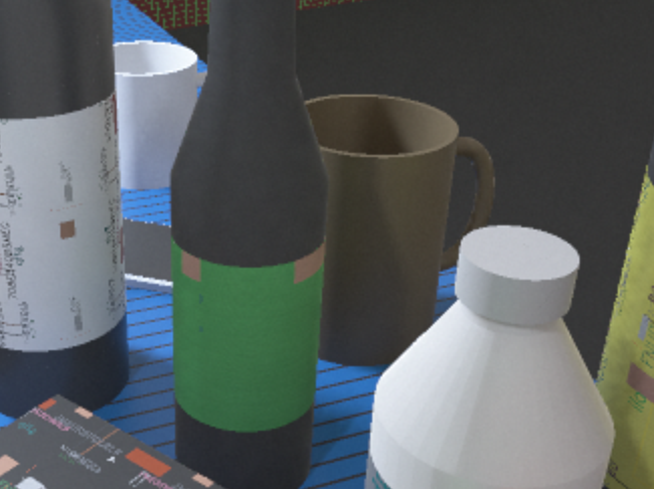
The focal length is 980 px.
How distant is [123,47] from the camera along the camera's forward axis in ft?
2.31

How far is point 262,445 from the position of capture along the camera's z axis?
395mm

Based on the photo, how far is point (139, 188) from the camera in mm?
679

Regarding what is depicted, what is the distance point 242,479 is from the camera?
1.319ft

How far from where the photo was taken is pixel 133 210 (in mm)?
651

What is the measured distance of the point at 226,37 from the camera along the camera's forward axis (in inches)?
13.13

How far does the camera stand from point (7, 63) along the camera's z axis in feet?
1.21

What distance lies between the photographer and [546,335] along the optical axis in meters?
0.26

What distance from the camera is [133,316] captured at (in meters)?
0.53
